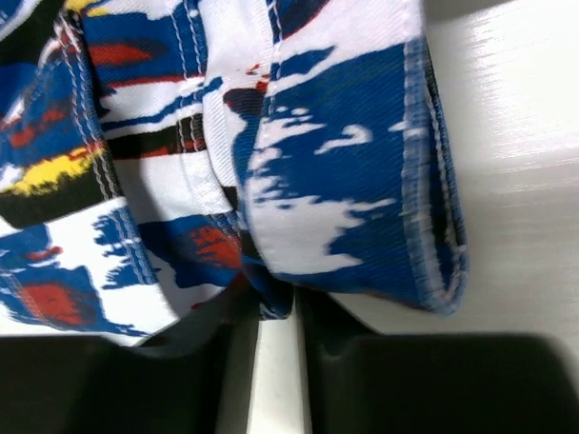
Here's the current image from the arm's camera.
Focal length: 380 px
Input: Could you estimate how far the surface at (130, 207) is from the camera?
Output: 0.152 m.
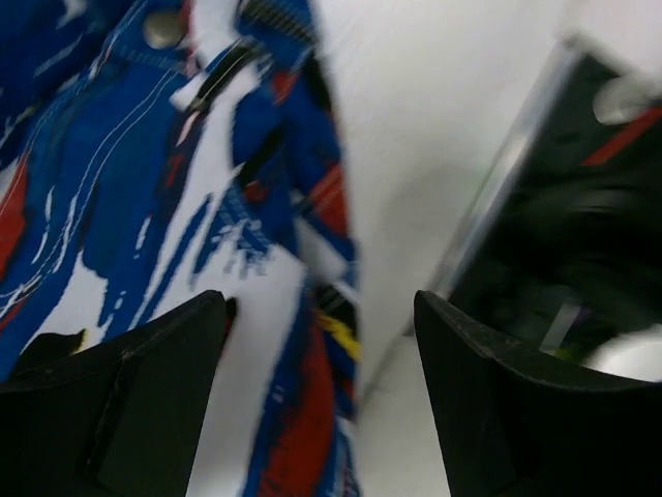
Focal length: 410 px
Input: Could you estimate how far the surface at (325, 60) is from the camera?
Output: 0.224 m.
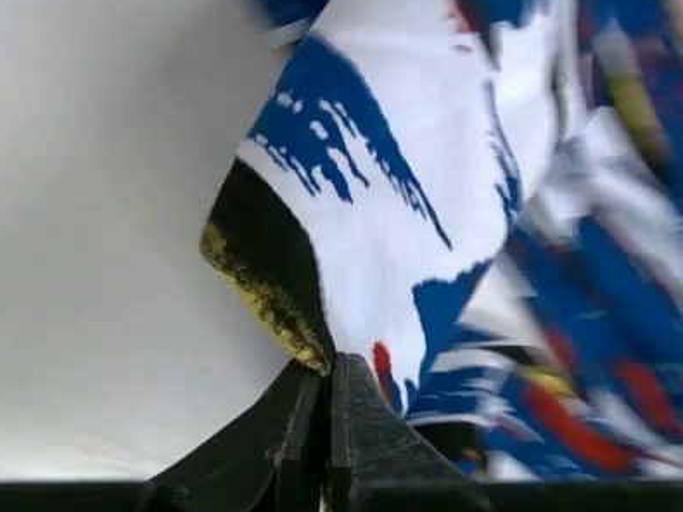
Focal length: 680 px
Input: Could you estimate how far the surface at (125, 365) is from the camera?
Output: 0.322 m.
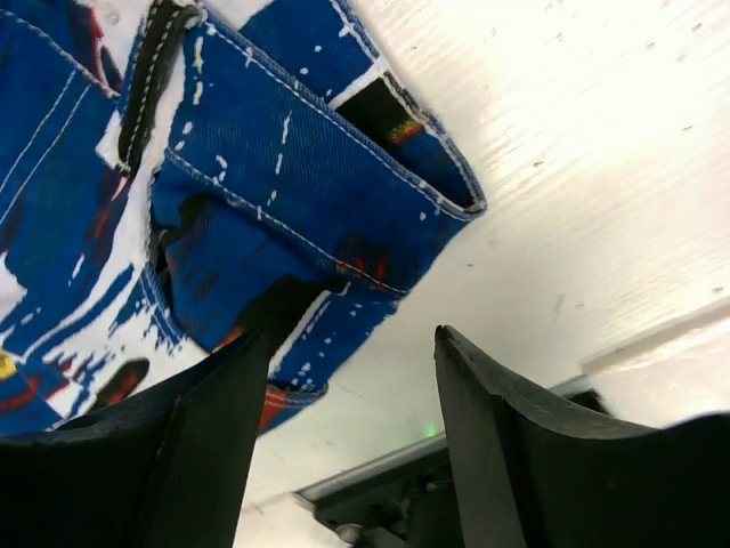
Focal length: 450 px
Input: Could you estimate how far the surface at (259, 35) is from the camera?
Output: 0.135 m.
